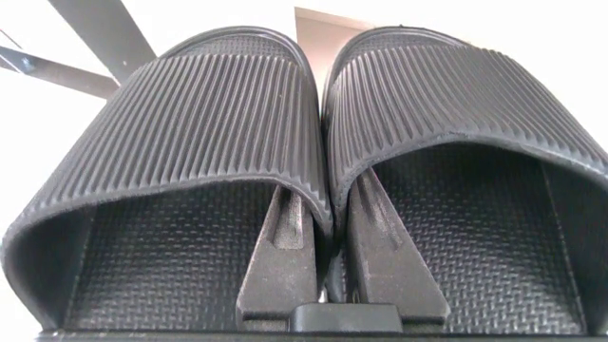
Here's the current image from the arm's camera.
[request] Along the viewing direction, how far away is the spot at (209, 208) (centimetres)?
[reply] Its depth is about 11.3 centimetres.
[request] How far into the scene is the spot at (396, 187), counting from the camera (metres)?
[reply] About 0.116 metres from the camera.
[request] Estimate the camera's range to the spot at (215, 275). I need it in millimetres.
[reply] It's about 103 millimetres away.
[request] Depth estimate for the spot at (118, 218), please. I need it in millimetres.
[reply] 107 millimetres from the camera.
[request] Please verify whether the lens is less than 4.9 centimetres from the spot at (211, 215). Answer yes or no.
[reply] No.
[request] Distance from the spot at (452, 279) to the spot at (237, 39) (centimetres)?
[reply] Approximately 11.9 centimetres.
